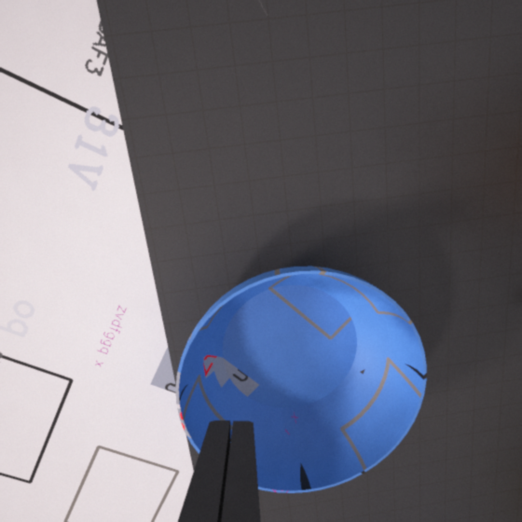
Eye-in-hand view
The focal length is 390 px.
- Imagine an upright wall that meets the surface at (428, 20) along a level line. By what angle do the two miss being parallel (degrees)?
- 90°.
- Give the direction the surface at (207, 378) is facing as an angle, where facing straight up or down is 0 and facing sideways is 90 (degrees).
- 55°.
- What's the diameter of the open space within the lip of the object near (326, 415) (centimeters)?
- 10.2 centimetres.
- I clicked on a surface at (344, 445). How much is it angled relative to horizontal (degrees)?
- 69°.
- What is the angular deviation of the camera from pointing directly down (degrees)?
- 17°.
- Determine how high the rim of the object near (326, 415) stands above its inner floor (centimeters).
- 3.5 centimetres.
